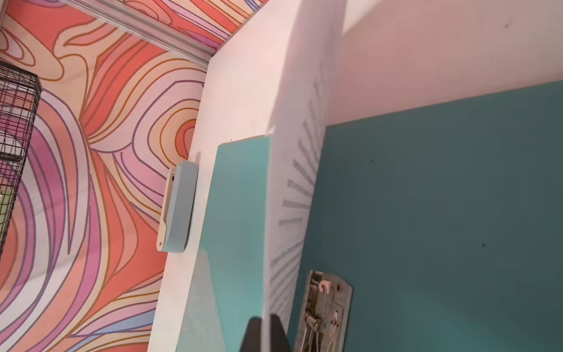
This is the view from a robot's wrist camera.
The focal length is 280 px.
Query: What is the depth value of the spot at [106, 103]?
(A) 25 centimeters
(B) 119 centimeters
(C) 54 centimeters
(D) 11 centimeters
Result: (C) 54 centimeters
Query: What's the camera's distance to the spot at [97, 33]?
(A) 14 centimeters
(B) 27 centimeters
(C) 7 centimeters
(D) 53 centimeters
Result: (D) 53 centimeters
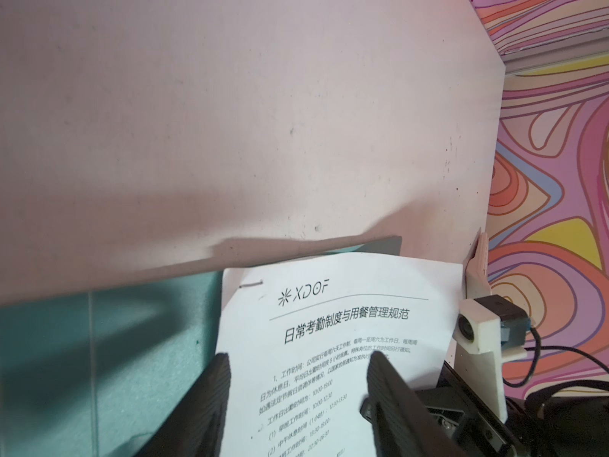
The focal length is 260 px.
Query: What is the depth value of the spot at [364, 171]?
(A) 18 centimeters
(B) 9 centimeters
Result: (A) 18 centimeters
Query: What's the camera's distance to the spot at [196, 193]?
(A) 10 centimeters
(B) 7 centimeters
Result: (A) 10 centimeters
